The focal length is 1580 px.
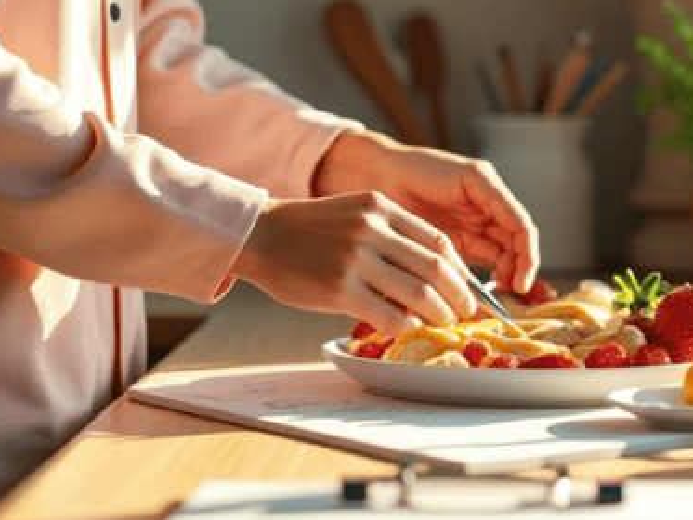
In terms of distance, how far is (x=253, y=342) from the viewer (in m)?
1.47

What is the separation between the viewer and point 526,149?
7.13 ft

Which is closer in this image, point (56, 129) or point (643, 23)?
point (56, 129)

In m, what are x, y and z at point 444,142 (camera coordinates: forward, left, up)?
(2.32, -0.14, 0.17)

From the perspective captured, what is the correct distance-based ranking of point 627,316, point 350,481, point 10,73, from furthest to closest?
point 627,316
point 10,73
point 350,481

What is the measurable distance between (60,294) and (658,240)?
3.90 feet

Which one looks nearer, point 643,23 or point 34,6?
point 34,6

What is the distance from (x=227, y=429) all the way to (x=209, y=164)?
53 cm

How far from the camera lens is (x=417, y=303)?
1.00m

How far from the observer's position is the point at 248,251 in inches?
40.2

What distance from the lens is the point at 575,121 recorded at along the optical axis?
218 cm

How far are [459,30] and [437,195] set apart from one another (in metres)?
1.10

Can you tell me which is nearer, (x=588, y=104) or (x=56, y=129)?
(x=56, y=129)

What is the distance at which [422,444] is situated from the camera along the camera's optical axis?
913 mm

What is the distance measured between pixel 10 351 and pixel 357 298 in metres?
0.26

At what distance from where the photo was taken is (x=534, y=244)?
4.19 ft

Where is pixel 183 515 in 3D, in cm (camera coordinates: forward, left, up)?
(72, 7, -11)

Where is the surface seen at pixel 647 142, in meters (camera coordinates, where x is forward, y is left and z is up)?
(2.37, -0.46, 0.18)

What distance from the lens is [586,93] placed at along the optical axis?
225 centimetres

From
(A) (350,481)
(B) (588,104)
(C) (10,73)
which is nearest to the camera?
(A) (350,481)

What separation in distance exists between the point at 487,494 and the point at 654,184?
1531 millimetres

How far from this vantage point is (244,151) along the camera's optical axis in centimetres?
147

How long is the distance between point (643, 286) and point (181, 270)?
43cm
